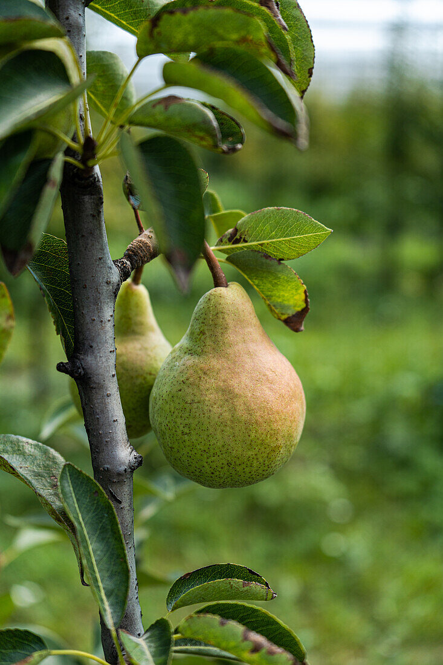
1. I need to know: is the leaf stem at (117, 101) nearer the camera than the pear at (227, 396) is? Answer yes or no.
Yes
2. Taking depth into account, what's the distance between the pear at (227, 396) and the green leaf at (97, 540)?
10.2 cm
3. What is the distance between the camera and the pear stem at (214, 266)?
48.9 cm
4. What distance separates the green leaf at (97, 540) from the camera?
39.2 cm
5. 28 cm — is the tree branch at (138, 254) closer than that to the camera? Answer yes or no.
No
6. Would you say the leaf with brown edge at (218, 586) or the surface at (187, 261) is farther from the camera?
The leaf with brown edge at (218, 586)
